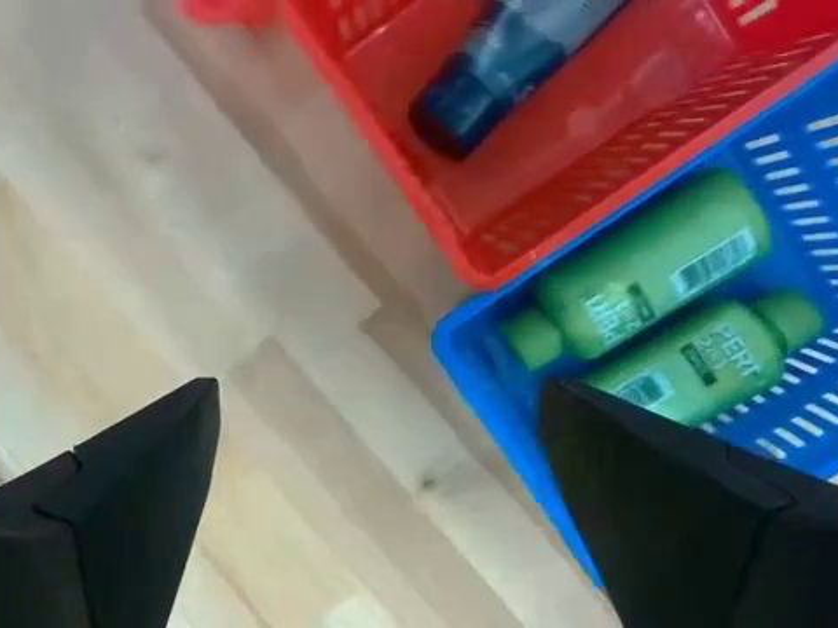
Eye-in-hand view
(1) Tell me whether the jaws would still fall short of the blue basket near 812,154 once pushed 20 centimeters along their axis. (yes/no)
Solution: No.
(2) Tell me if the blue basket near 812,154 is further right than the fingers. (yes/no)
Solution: Yes.
